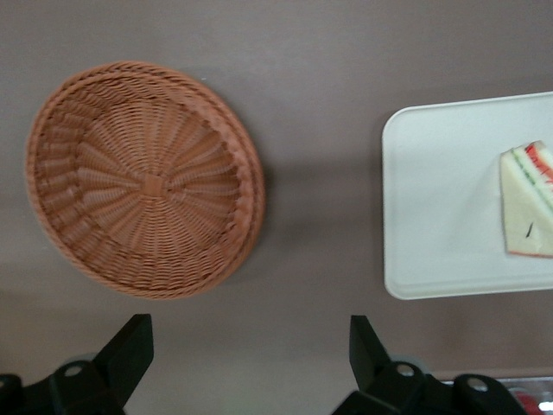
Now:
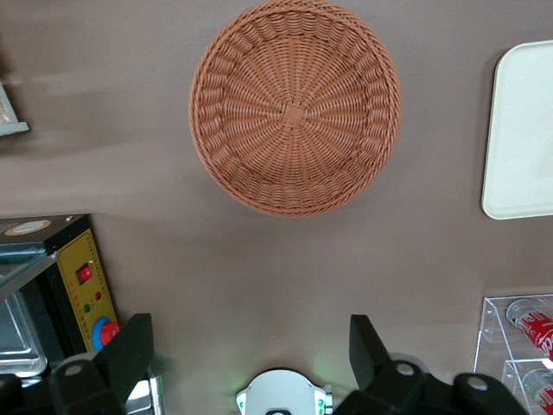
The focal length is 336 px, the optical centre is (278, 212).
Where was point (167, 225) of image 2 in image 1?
[37, 298]
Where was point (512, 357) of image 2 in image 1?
out of view
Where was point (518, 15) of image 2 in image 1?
[400, 75]
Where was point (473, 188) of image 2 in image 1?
[375, 263]
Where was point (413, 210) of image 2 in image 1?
[308, 286]
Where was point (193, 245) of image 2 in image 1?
[68, 319]
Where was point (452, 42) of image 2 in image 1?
[330, 104]
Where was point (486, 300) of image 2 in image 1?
hidden
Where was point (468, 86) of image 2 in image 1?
[355, 151]
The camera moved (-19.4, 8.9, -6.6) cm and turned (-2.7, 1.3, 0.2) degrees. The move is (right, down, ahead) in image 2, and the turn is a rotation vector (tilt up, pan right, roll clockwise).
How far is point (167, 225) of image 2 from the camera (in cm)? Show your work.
In image 1: (37, 298)
Lens distortion: small
With the camera's turn undone = (37, 298) rotated by (2.7, -1.3, -0.2) degrees = (28, 283)
Shift in x = 28 - 167 = -139 px
Pixels from centre = 28 - 278 = -250 px
Depth = (focal length * move right - pixels from centre * move ahead) / shift = (336 * (-19.4) - (-250) * (-6.6)) / (-139) = (-6518.4 - 1650) / (-139) = -8168.4 / (-139) = 58.8 cm
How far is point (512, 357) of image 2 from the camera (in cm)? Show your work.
In image 1: out of view, so can't triangulate
Depth ~ 64.0 cm
